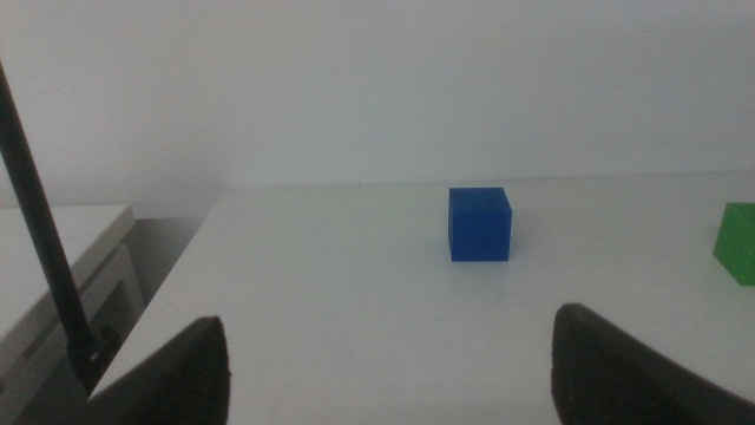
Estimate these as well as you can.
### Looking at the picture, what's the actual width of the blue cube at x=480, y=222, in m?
I'd say 0.054 meters.

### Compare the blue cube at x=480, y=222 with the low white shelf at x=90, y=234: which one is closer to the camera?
The blue cube is in front.

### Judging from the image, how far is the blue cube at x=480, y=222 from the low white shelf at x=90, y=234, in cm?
~41.7 centimeters

